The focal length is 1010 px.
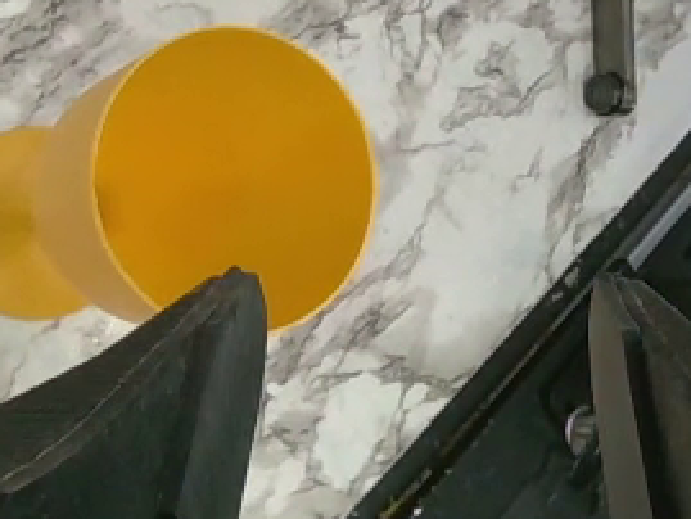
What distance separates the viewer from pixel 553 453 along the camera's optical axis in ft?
1.84

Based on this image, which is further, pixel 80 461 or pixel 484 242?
pixel 484 242

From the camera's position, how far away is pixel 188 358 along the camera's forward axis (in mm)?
116

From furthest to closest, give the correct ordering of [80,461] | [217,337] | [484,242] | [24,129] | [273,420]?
[484,242], [273,420], [24,129], [217,337], [80,461]

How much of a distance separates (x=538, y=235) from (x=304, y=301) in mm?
304

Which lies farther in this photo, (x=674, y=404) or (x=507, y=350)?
(x=507, y=350)

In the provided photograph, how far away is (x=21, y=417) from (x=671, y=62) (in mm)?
609

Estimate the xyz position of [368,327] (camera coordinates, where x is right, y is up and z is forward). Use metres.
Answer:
(0.012, -0.032, 0.495)

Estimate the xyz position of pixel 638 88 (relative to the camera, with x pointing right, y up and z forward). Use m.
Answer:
(0.186, 0.108, 0.617)

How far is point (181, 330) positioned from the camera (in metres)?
0.12

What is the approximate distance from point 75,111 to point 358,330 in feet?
0.80

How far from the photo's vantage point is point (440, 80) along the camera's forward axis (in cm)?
52.4

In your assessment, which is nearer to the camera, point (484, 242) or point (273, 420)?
point (273, 420)

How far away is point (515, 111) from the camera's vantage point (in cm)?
55.5

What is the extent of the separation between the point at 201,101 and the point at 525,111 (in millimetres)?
293

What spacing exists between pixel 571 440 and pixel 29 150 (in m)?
0.33

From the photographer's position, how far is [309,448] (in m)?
0.47

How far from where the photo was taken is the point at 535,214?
56.2 cm

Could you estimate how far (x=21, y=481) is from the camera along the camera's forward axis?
3.15 inches

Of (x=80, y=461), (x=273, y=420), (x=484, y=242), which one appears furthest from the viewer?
(x=484, y=242)

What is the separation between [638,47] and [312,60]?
395 mm

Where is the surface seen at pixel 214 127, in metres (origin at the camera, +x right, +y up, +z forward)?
(-0.040, 0.042, 0.320)

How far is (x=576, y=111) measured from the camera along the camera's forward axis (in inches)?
23.01
